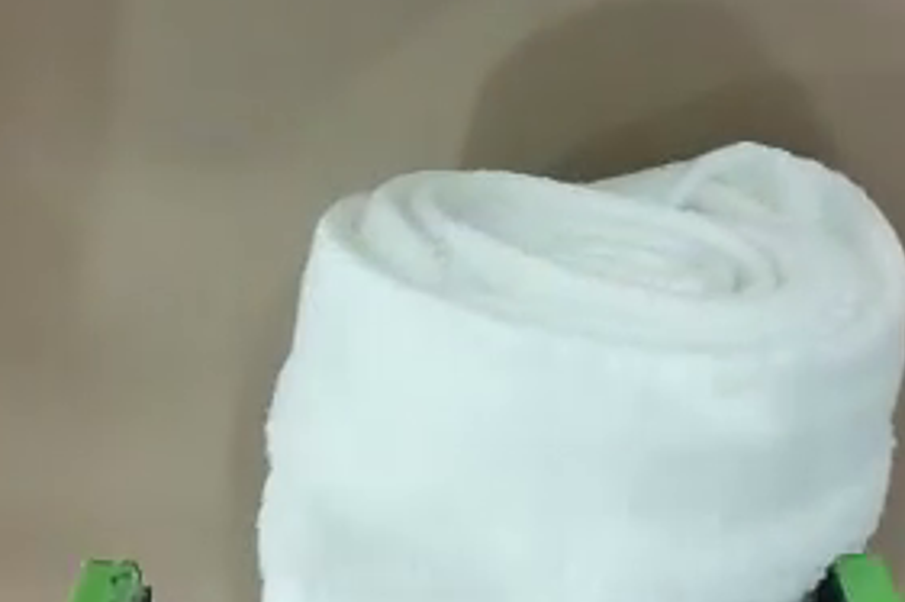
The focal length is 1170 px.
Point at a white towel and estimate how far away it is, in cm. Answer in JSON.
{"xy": [581, 423], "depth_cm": 12.5}
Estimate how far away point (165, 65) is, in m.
0.213
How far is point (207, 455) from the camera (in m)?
0.235
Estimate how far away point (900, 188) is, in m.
0.177
